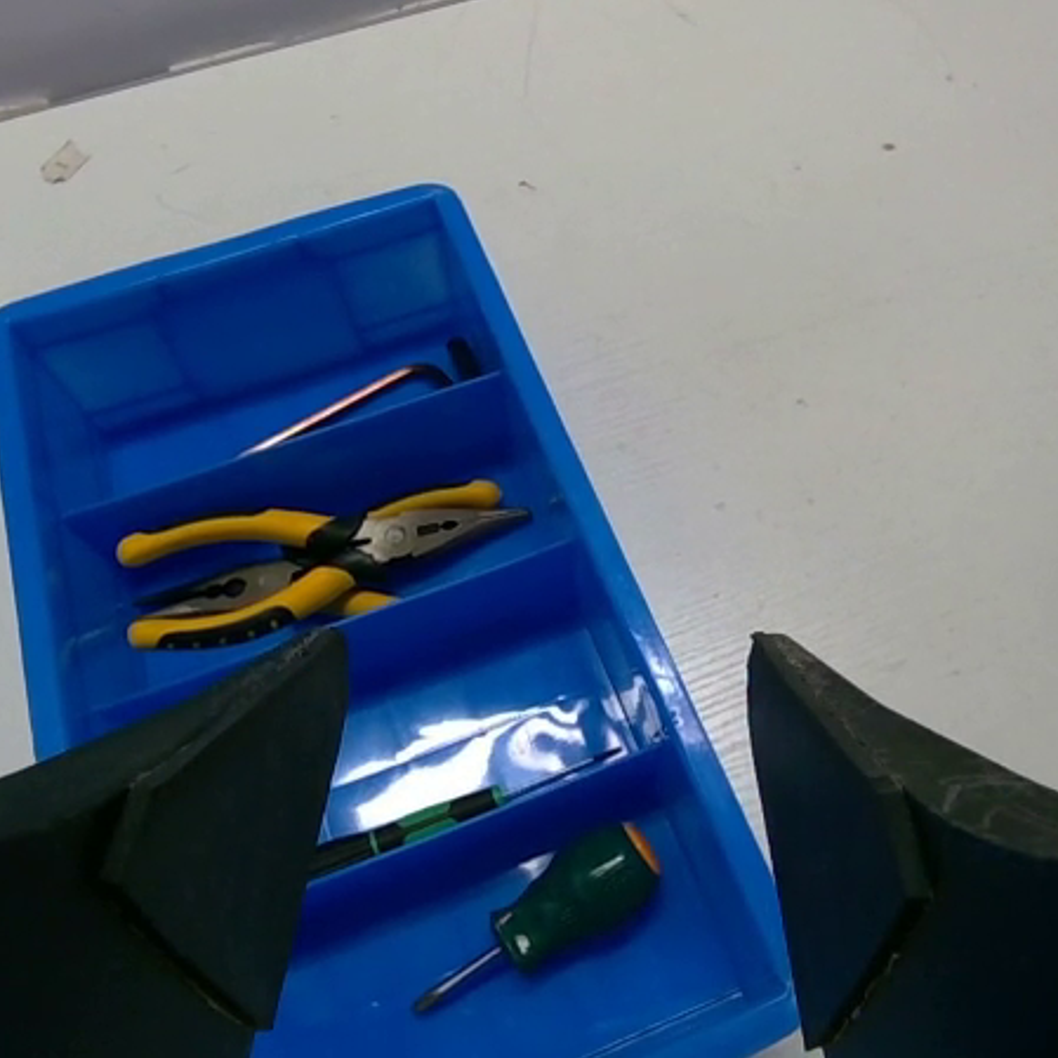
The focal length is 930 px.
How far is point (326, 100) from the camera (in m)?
0.542
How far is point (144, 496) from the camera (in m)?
0.356
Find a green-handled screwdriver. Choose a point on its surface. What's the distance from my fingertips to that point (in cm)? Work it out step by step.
Where the fingertips would meet: pixel (542, 652), depth ≈ 14.9 cm
Green-handled screwdriver: pixel (597, 882), depth ≈ 31.2 cm
Forward = object depth − fingertip depth = 31.2 − 14.9 = 16.3 cm
Right of the fingertips ≈ 1.3 cm
Down from the fingertips ≈ 9.6 cm
Straight-line distance = √(forward² + right² + down²) = √(16.3² + 1.3² + 9.6²) = 19.0 cm
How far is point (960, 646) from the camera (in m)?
0.385
